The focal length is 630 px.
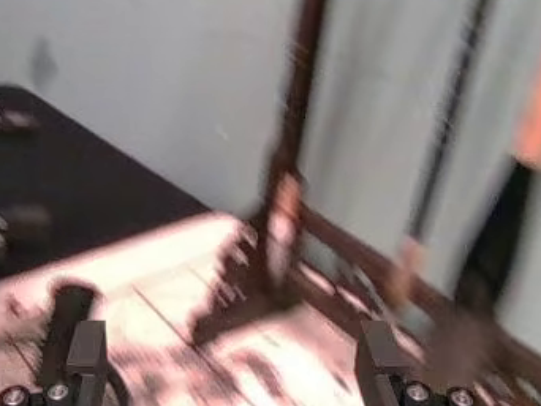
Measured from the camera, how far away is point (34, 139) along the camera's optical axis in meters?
0.738

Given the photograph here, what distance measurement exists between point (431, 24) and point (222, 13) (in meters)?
0.221

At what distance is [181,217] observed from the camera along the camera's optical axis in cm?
62.3

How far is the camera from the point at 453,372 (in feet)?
1.125

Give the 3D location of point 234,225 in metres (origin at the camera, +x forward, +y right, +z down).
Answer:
(0.619, -0.036, 0.021)

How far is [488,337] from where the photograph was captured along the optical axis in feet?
1.068

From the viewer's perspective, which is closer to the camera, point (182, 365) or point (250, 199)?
point (182, 365)

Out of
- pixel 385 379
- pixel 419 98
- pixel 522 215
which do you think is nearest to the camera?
pixel 385 379

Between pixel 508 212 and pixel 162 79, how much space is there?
457mm

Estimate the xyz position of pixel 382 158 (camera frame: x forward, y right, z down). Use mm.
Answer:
(486, 84, -35)

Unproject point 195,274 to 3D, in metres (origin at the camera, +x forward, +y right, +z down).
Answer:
(0.538, -0.065, 0.060)

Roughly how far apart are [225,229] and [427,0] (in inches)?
11.32

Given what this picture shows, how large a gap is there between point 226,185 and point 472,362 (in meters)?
0.338

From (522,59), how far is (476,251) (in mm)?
151

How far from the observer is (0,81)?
98.4cm

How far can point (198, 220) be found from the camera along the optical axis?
2.036 feet

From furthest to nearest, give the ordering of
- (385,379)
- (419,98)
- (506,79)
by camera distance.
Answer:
(419,98), (506,79), (385,379)

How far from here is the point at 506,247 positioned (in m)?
0.304

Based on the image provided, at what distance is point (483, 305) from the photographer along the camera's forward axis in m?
0.320

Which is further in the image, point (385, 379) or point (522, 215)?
point (522, 215)

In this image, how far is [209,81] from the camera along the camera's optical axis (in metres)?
0.612

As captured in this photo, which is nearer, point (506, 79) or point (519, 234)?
point (519, 234)

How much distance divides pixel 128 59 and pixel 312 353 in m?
0.417
